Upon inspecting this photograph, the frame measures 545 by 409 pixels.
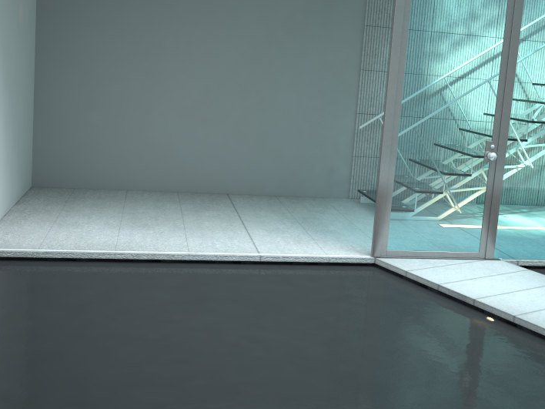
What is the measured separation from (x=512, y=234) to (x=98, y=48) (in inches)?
144

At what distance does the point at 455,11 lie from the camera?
4.23 metres

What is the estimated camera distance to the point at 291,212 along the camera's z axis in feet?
18.5

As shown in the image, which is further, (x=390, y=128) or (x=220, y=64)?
(x=220, y=64)

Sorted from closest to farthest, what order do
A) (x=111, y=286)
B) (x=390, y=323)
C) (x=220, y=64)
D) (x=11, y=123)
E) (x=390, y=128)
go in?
(x=390, y=323), (x=111, y=286), (x=390, y=128), (x=11, y=123), (x=220, y=64)

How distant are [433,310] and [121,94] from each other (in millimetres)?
3445

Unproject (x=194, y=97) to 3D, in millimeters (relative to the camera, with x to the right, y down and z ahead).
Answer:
(-692, -949, 6020)

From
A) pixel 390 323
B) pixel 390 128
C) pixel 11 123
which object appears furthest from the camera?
pixel 11 123

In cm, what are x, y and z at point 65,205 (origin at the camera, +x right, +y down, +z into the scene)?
(-160, 0, 534)

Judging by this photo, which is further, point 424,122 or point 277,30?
point 277,30

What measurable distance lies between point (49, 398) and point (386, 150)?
8.47 ft

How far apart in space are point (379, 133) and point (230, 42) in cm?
162

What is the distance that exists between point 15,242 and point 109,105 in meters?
1.99

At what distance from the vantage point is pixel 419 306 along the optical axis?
377cm

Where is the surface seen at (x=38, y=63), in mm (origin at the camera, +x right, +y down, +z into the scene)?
(-1974, -1188, 5743)

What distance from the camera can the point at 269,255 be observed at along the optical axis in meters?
4.36

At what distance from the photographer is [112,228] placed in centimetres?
474

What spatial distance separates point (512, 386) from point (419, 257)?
1.71 meters

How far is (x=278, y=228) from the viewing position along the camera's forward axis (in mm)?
5079

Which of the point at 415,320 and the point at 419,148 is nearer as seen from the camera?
the point at 415,320

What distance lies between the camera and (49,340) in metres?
3.03

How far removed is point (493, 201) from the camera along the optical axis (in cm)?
454

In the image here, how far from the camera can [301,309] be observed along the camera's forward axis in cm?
361
